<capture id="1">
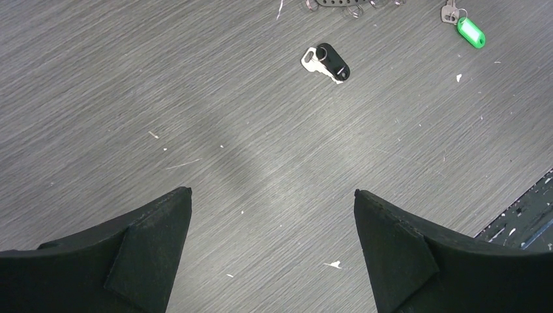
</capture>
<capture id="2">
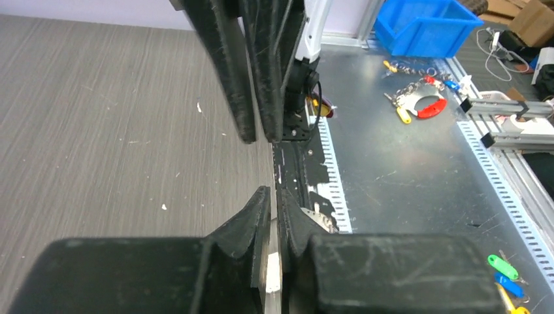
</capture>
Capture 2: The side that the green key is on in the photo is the right.
